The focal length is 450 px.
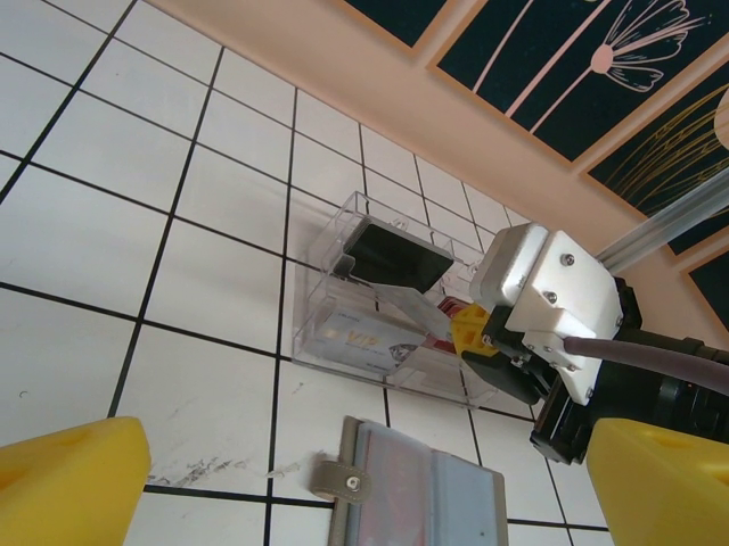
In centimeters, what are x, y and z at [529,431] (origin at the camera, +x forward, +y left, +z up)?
(46.1, -17.2, -16.1)

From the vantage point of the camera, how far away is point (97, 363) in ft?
0.859

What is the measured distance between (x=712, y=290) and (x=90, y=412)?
36.61 inches

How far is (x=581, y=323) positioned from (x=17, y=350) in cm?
28.3

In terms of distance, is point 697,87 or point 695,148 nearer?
point 697,87

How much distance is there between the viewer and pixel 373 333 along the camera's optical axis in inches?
13.75

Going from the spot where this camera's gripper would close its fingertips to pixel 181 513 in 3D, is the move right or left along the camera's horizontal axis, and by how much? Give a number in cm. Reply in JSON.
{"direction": "left", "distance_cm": 10.0}

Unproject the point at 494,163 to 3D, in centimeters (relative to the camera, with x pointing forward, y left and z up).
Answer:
(74.2, -21.9, 18.6)

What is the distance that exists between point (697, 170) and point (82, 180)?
0.932m

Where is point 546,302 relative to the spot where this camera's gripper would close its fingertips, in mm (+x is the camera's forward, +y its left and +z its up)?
(89, -74, 23)

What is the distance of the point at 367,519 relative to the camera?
0.965 ft

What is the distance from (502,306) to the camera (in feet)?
0.645

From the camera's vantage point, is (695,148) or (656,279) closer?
(695,148)

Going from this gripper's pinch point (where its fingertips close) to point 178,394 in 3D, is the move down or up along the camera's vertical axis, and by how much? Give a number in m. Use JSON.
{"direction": "down", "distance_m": 0.040}

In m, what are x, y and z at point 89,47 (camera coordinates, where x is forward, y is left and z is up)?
(0.409, 0.250, 0.210)

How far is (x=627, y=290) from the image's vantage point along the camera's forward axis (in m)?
0.234

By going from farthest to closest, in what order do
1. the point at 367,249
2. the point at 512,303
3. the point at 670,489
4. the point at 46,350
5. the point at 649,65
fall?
the point at 649,65, the point at 367,249, the point at 46,350, the point at 512,303, the point at 670,489

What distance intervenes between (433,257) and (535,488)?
0.246m

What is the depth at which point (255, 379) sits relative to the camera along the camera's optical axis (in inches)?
12.47

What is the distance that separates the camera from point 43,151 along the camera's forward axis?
0.320m

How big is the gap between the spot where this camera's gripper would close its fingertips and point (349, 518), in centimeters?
23.4

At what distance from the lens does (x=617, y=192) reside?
817 mm

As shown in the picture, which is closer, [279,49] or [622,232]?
[279,49]

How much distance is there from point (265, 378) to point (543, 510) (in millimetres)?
287

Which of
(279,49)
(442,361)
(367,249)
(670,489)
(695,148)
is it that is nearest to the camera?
(670,489)

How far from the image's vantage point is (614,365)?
215 millimetres

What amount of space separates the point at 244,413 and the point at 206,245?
0.456 feet
